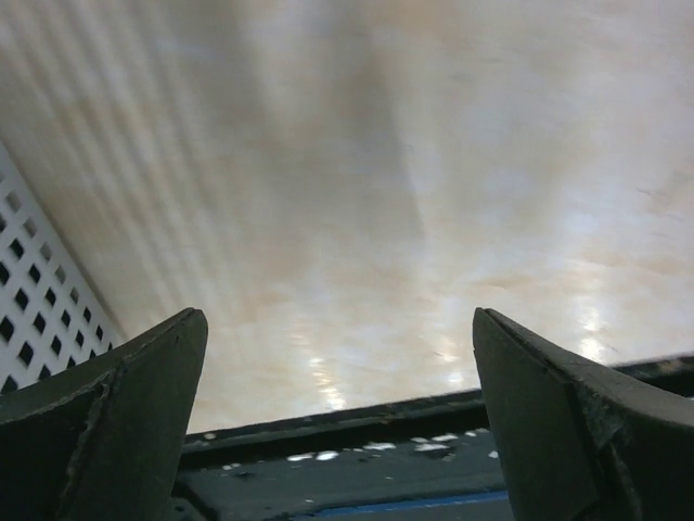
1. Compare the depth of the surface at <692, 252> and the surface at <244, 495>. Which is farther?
The surface at <244, 495>
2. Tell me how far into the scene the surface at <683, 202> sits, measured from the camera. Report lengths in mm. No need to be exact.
169 millimeters
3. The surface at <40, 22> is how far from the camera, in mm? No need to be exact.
140 millimeters
